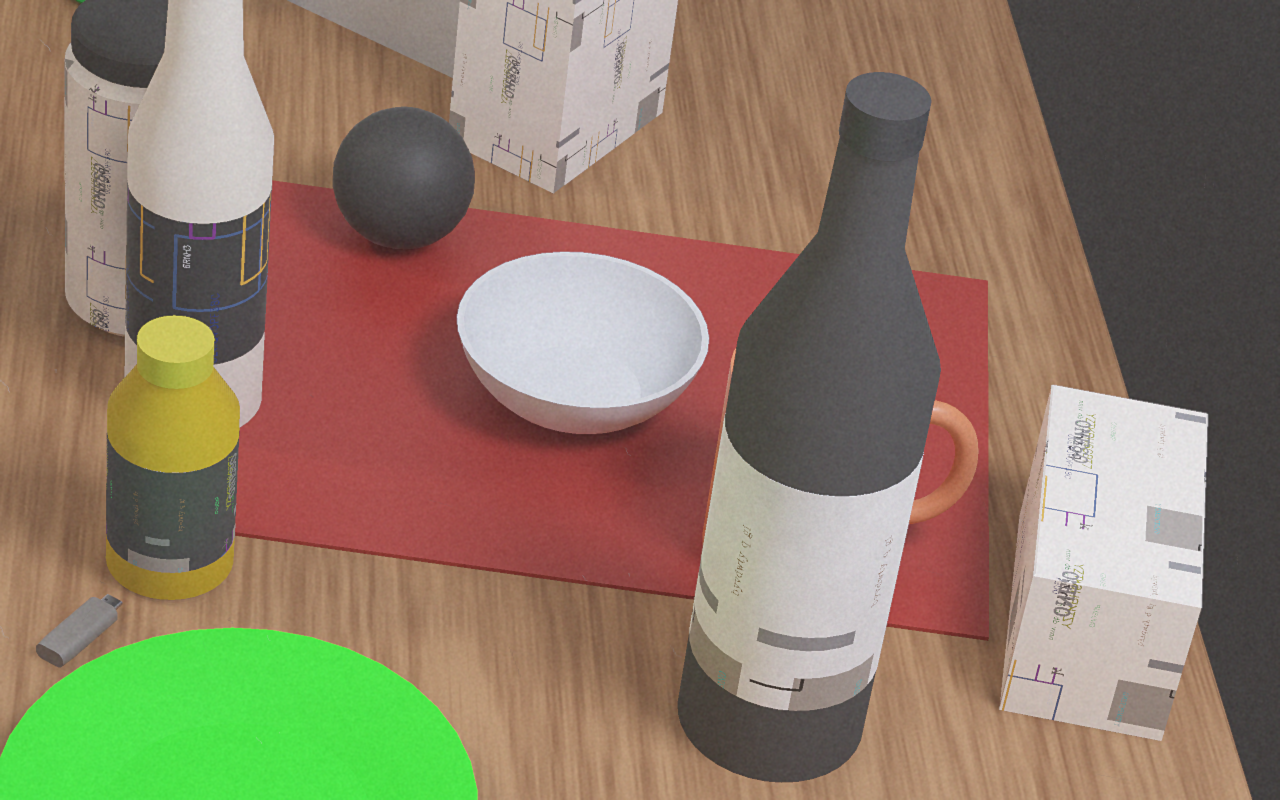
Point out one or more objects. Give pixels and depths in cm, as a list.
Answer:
- ball (403,178): 147.1 cm
- box (1107,564): 128.2 cm

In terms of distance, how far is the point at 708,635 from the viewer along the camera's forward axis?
124.9 cm

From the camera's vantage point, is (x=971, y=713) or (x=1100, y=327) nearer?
(x=971, y=713)

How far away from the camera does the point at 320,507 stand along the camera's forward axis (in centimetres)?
136.7

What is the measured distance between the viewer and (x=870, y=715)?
1309 mm

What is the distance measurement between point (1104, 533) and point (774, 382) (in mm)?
202

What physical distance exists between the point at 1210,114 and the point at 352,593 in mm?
998

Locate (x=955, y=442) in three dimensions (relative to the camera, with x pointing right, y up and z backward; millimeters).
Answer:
(132, -18, -1345)

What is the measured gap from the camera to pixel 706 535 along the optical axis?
4.067 ft

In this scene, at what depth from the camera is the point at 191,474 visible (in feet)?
4.18

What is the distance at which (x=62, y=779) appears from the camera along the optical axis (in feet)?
3.99

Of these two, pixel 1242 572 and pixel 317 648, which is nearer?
pixel 317 648

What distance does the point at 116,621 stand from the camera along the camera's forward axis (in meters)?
1.30

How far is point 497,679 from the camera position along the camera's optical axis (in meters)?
1.30

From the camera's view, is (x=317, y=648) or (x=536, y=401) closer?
(x=317, y=648)

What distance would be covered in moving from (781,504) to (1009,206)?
459 millimetres

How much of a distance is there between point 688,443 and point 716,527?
207mm

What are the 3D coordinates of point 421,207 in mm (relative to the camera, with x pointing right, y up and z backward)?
(-100, 88, -1477)
